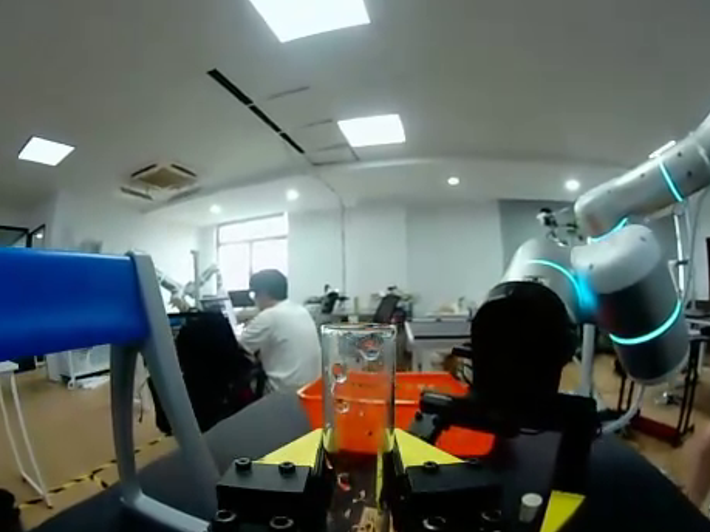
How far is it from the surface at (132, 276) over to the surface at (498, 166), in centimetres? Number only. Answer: 424.2
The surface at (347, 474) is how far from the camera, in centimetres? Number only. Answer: 9.2
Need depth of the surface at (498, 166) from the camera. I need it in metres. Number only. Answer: 3.742
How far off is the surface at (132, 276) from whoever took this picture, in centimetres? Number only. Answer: 21.7
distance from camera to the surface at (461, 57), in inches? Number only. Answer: 76.6
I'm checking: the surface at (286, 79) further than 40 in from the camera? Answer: Yes.
